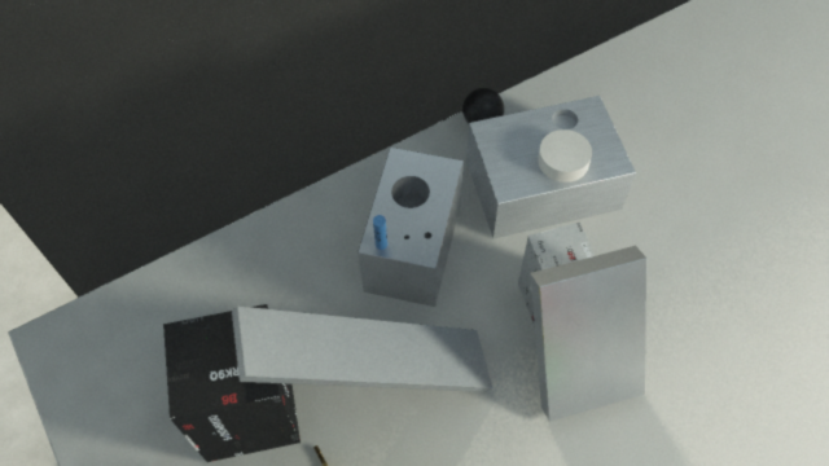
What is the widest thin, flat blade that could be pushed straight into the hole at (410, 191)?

3.2 centimeters.

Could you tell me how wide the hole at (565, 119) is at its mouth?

2.3 centimeters.

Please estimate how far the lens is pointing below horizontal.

60 degrees.

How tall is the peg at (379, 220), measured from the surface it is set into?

3.7 centimeters.

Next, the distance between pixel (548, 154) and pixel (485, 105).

10.1 centimeters.

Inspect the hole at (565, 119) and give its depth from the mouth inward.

0.9 centimeters.

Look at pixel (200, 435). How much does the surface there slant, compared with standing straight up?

0 degrees.

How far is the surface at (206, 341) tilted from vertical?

90 degrees.

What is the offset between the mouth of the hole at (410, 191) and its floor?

2.9 centimeters.

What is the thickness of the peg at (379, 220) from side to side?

1.0 centimeters.

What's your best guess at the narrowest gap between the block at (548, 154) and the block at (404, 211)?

1.9 centimeters.

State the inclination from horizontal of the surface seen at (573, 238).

0 degrees.

